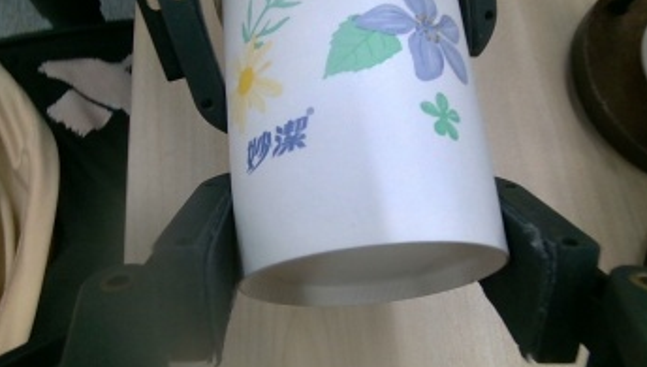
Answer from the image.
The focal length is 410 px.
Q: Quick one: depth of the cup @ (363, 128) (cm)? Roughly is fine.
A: Its depth is about 6 cm.
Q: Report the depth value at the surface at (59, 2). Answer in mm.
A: I'd say 398 mm.
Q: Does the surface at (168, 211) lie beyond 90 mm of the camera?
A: yes
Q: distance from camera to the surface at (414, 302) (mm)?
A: 160 mm from the camera.
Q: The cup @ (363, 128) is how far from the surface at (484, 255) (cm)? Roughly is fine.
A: 3 cm or so.
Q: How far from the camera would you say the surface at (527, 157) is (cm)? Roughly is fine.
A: I'd estimate 17 cm.
